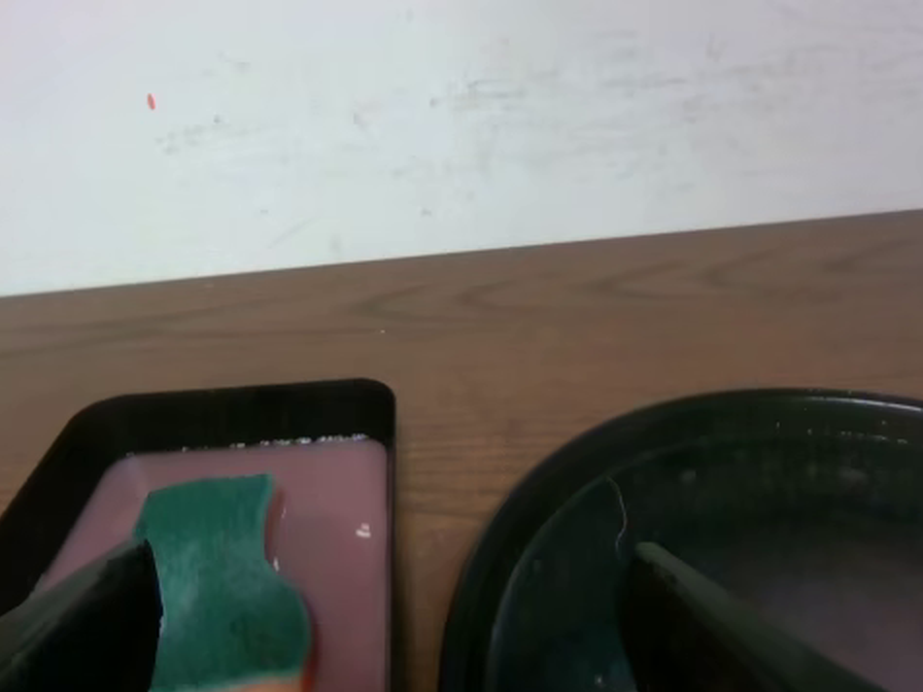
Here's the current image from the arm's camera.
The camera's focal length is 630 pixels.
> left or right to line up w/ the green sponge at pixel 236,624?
Left
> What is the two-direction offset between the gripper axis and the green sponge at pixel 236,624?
Left: 0.059 meters, down: 0.130 meters
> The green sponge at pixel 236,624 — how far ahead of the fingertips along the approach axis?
~0.101 meters
